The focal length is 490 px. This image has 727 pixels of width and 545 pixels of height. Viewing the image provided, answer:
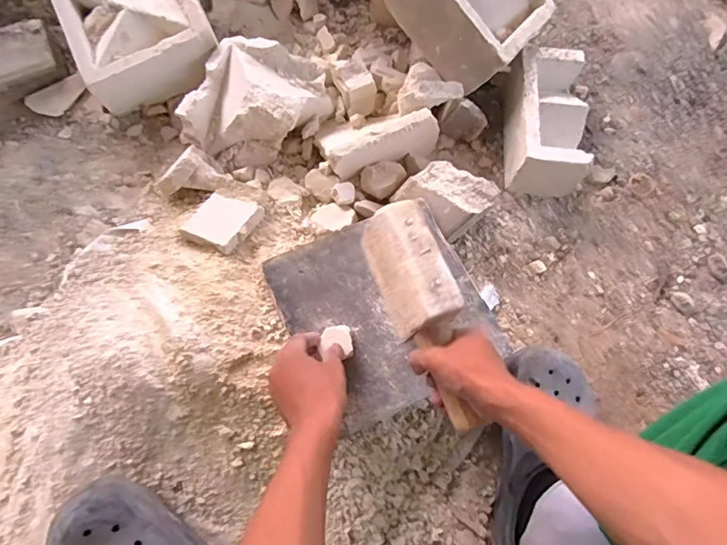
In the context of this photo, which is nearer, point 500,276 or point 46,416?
point 46,416

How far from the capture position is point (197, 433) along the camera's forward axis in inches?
22.09

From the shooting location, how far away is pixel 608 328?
70.1 centimetres

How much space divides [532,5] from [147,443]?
809mm

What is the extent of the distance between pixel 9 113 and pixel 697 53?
3.821ft

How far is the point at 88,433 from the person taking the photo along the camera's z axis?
21.35 inches

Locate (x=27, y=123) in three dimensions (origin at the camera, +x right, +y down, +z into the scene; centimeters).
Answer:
(-52.8, -23.4, 77.4)

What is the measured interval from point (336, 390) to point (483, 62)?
1.671ft

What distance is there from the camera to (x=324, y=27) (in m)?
0.850

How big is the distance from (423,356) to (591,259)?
1.239 feet

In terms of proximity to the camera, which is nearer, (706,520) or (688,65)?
(706,520)

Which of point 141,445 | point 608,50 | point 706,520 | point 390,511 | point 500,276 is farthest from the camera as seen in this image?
point 608,50

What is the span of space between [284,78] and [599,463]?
638mm

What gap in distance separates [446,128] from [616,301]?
0.365 meters

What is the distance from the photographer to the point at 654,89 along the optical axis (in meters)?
0.842

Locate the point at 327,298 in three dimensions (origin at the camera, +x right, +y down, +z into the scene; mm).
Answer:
(-46, 33, 624)

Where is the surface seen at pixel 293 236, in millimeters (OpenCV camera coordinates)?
(-100, -51, 698)

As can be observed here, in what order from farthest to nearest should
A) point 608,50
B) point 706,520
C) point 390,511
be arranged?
point 608,50
point 390,511
point 706,520

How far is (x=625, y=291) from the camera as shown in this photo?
2.364 feet

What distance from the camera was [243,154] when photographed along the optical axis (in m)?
0.757

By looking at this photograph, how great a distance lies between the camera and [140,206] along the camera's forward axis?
2.370 feet

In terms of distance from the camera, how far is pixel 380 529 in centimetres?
59.6

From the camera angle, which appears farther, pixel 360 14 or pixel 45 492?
pixel 360 14
